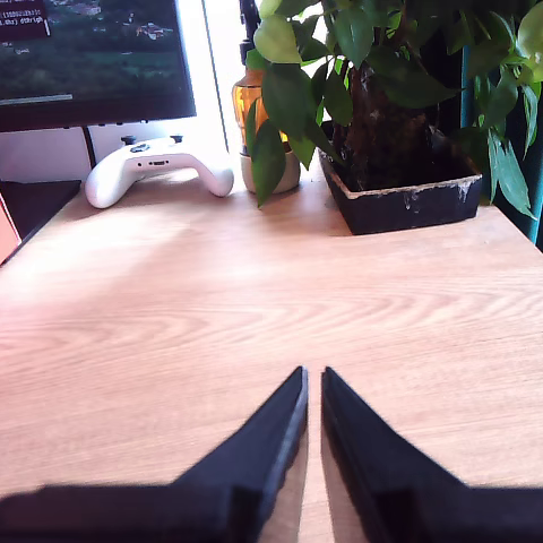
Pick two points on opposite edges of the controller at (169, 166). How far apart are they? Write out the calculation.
Actual size ≈ 14.7 cm
Edges: (89, 175), (229, 161)
Apparent size = sqrt((229 - 89)^2 + (175 - 161)^2) = 141 px
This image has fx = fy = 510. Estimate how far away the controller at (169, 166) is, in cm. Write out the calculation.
Distance from the camera = focal length * actual size / apparent size = 510 * 14.7 / 141 = 53.2 cm
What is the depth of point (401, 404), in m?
0.284
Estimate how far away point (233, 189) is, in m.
0.567
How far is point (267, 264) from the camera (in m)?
0.425
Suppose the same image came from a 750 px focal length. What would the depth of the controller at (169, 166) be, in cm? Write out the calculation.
Distance from the camera = focal length * actual size / apparent size = 750 * 14.7 / 141 = 78.2 cm
